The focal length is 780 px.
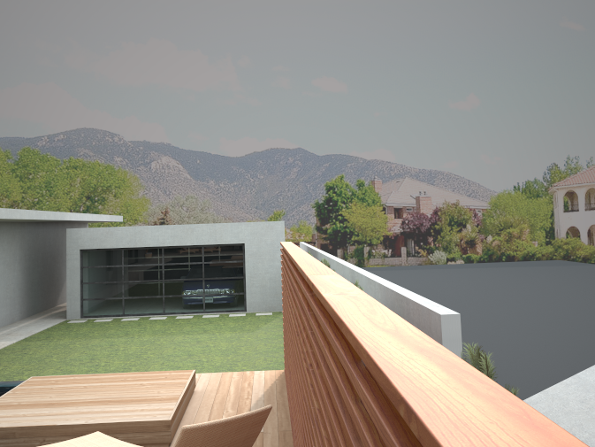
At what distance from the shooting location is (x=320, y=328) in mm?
3126

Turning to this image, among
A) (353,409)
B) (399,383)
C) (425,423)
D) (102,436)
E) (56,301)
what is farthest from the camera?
(56,301)

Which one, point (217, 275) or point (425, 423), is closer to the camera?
point (425, 423)

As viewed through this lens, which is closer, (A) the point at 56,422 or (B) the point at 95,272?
(A) the point at 56,422

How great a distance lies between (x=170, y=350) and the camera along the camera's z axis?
57.0 feet

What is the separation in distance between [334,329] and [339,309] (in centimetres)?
25

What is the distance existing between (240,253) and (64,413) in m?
17.1

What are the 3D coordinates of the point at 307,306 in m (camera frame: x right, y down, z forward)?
(0.05, 0.41, 3.97)

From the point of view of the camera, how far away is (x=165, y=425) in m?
7.37

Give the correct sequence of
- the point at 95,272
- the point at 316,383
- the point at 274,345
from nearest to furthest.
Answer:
the point at 316,383, the point at 274,345, the point at 95,272

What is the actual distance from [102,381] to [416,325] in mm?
3693

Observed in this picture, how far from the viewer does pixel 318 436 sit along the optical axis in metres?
3.21

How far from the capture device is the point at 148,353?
17.0 m

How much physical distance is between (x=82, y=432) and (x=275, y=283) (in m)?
17.4

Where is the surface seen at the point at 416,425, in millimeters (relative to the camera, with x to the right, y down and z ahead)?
(148, 248, 1002)

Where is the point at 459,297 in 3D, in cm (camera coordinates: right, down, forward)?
(647, 294, 3181)

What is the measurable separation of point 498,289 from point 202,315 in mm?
15566

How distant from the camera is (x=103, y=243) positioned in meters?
24.5

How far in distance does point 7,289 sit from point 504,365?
14.5 metres

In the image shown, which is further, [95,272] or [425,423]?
[95,272]

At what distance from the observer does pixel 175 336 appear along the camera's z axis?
64.2ft

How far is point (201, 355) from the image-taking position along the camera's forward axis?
54.1 ft

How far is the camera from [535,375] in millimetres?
15988
